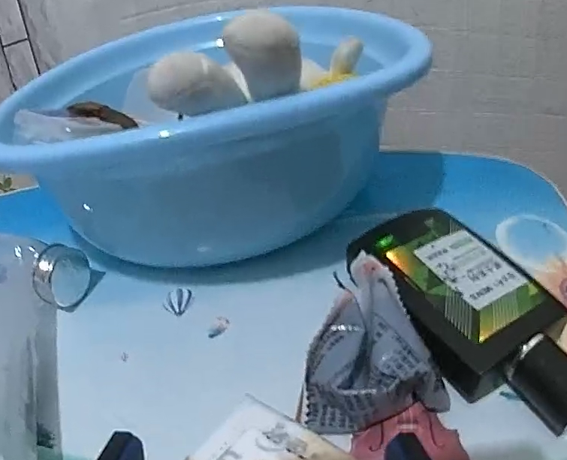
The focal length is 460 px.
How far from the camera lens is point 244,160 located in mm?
173

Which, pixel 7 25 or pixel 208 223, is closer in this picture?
pixel 208 223

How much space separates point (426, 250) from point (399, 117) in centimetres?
65.0

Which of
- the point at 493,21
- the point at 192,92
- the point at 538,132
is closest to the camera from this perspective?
the point at 192,92

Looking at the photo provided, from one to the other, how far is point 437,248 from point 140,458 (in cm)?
14.8

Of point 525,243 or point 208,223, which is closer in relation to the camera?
point 208,223

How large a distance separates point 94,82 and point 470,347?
304 millimetres

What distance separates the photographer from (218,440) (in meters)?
0.131

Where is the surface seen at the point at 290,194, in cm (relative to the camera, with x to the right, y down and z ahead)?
(0.3, -1.5, 19.7)

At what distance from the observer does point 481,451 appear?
13.8cm

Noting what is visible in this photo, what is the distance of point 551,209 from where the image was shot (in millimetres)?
252

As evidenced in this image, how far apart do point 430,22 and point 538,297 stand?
64.6 centimetres

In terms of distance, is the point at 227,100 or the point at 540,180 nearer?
the point at 227,100

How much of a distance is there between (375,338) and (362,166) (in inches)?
3.94

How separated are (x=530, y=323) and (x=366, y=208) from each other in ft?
0.419

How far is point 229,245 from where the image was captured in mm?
210

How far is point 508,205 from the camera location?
0.848 ft

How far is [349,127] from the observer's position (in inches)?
7.54

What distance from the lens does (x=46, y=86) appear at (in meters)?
0.280

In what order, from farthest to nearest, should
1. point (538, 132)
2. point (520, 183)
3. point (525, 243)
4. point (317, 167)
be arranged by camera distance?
point (538, 132)
point (520, 183)
point (525, 243)
point (317, 167)

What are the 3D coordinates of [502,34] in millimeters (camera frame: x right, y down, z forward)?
(364, -346, 667)

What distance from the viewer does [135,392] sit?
6.92 inches

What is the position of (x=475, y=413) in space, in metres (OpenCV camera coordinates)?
(0.073, 0.066, 0.151)
